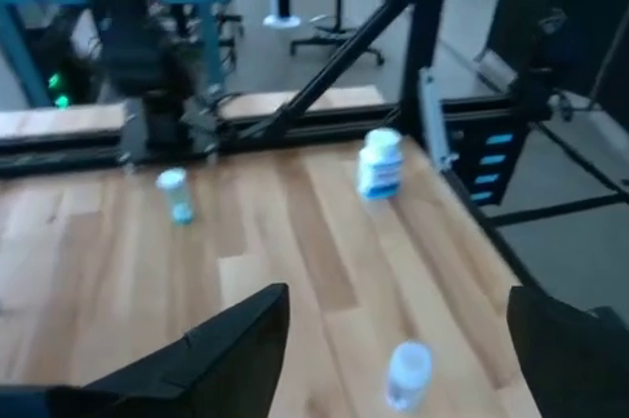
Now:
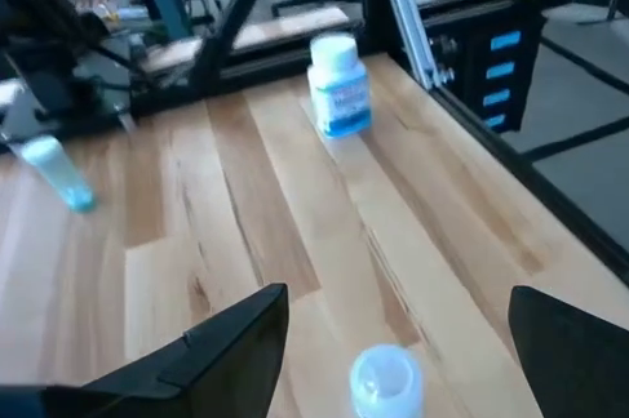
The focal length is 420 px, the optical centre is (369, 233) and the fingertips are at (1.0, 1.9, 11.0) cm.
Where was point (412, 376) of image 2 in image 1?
[428, 362]
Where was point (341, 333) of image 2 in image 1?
[375, 338]
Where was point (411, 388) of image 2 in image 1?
[426, 369]
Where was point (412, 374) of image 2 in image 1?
[428, 361]
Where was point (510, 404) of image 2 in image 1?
[477, 395]
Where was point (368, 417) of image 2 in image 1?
[400, 382]
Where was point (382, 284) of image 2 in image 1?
[402, 311]
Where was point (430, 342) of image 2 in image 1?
[431, 351]
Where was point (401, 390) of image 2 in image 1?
[422, 368]
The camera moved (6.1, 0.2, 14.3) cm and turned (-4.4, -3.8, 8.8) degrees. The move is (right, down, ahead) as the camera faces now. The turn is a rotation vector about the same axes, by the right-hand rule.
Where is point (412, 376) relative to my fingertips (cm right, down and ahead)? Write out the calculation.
Match in image 1: (428, 362)
Lens distortion: small
With the camera's turn undone = (428, 362) rotated by (4.4, 3.8, -8.8) degrees = (472, 316)
Parallax in x = 472 - 412 = 60 px
Pixels from centre = 472 - 369 = 103 px
Depth = (focal length * move right - pixels from centre * move ahead) / parallax = (420 * 6.1 - 103 * 14.3) / 60 = (2562 - 1472.9) / 60 = 1089.1 / 60 = 18.2 cm
Right of the camera = (x - centre x) * depth / focal length = (412 - 369) * 18.2 / 420 = 1.9 cm
Down from the camera = (y - centre y) * depth / focal length = (376 - 233) * 18.2 / 420 = 6.2 cm
From the fingertips = (right, down, depth) - fingertips = (1.9, 6.2, 18.2) - (1.0, 1.9, 11.0) = (0.9, 4.3, 7.2) cm
Between the fingers? no
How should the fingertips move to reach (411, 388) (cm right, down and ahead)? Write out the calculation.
Match in image 1: (426, 369)
Lens distortion: small
With the camera's turn undone = (426, 369) rotated by (4.4, 3.8, -8.8) degrees = (471, 323)
Parallax in y = 323 - 388 = -65 px
Pixels from centre = 323 - 233 = 90 px
Depth = (focal length * move down - pixels from centre * move ahead) / parallax = (420 * 0.2 - 90 * 14.3) / (-65) = (84 - 1287) / (-65) = -1203 / (-65) = 18.5 cm
Right of the camera = (x - centre x) * depth / focal length = (411 - 369) * 18.5 / 420 = 1.9 cm
Down from the camera = (y - centre y) * depth / focal length = (388 - 233) * 18.5 / 420 = 6.8 cm
From the fingertips = (right, down, depth) - fingertips = (1.9, 6.8, 18.5) - (1.0, 1.9, 11.0) = (0.9, 4.9, 7.5) cm
Between the fingers? no
